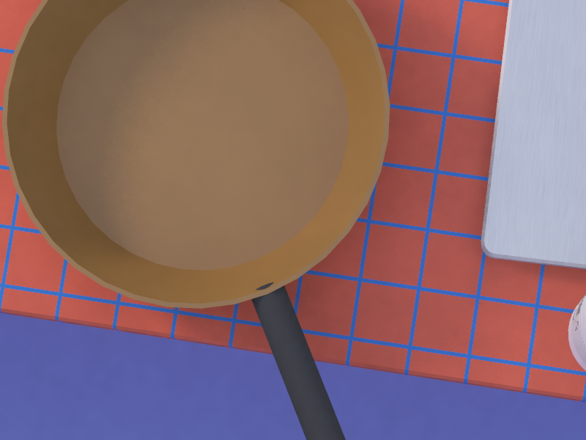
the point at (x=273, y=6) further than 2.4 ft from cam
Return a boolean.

True

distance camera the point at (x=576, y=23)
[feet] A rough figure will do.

~5 ft.

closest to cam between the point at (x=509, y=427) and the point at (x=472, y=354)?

The point at (x=472, y=354).

